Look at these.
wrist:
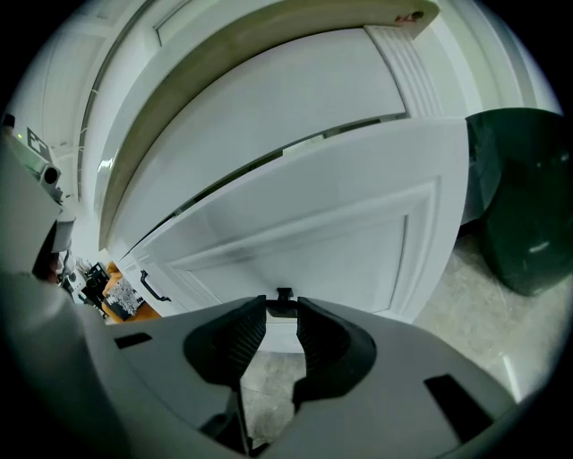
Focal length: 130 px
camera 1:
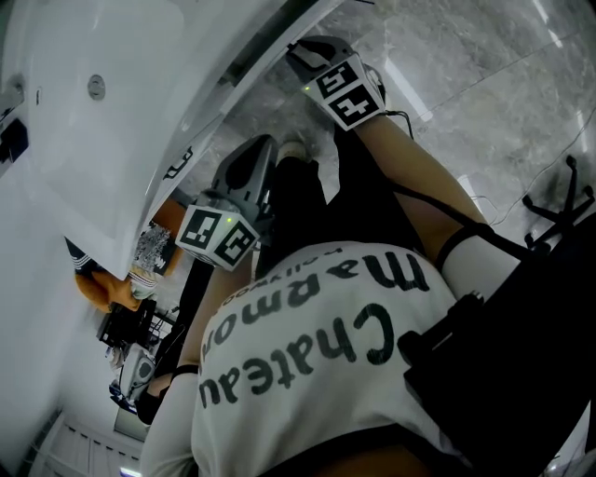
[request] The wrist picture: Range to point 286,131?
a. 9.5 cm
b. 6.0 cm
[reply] a
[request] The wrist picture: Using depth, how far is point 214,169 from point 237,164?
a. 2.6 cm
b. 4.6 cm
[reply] a
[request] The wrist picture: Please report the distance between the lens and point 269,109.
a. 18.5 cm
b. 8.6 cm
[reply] b
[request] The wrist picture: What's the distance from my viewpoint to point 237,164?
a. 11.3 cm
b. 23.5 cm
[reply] a
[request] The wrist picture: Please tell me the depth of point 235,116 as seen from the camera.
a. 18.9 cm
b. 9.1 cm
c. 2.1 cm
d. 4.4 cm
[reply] b
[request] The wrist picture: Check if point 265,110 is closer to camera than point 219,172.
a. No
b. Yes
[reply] b
